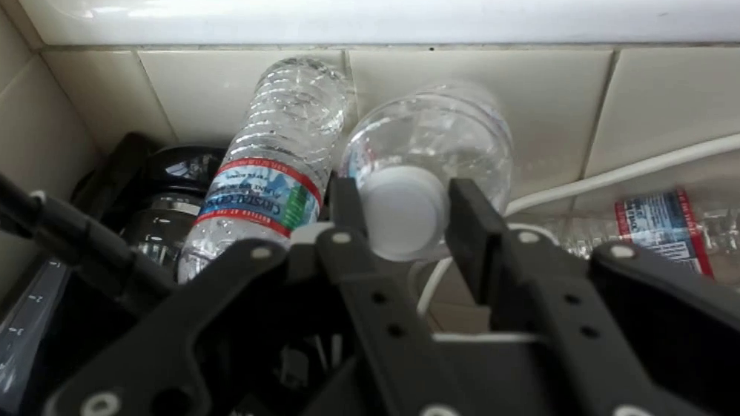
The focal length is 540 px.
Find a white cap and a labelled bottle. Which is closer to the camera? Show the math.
White cap: at (404, 196), depth: about 16.3 cm
Labelled bottle: at (265, 192), depth: about 27.7 cm
Depths: 16.3 < 27.7
Closer to the camera: white cap
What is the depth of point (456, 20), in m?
0.31
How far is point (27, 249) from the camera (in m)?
0.41
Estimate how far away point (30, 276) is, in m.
0.35
